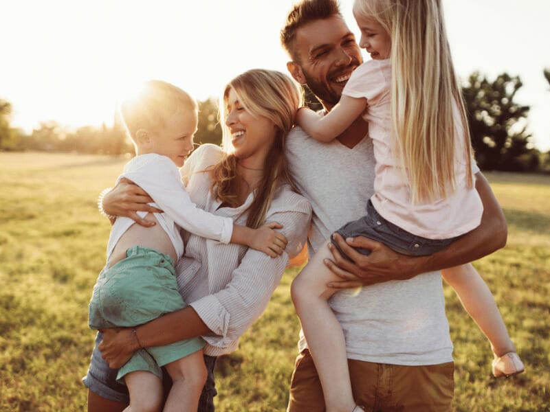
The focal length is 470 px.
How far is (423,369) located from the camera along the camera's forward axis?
1827 millimetres

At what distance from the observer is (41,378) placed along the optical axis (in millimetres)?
3892

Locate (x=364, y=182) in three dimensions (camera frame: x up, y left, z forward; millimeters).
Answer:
(99, -381, 2025)

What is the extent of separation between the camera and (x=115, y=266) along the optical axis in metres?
1.96

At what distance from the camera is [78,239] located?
9.33m

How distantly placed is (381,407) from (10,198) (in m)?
16.1

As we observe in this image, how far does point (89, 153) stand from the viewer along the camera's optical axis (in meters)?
67.2

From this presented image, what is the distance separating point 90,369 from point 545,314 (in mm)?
5319

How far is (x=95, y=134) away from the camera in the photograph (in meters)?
66.3

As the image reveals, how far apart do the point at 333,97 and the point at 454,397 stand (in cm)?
270

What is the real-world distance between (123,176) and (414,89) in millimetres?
1360

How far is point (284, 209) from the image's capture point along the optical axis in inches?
79.8

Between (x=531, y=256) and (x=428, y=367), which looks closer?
(x=428, y=367)

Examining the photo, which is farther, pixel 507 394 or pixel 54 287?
pixel 54 287

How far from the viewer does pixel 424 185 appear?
5.81 feet

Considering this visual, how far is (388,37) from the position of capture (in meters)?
1.99

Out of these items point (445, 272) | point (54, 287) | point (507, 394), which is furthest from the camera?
point (54, 287)

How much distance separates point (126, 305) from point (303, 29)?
1.62 metres

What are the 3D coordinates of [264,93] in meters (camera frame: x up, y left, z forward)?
(0.52, 0.05, 2.17)

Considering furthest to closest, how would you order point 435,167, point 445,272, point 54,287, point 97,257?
1. point 97,257
2. point 54,287
3. point 445,272
4. point 435,167

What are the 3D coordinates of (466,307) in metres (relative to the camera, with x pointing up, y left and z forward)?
(-0.53, -1.00, 2.46)

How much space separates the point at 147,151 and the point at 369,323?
135cm

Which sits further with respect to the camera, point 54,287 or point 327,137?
point 54,287
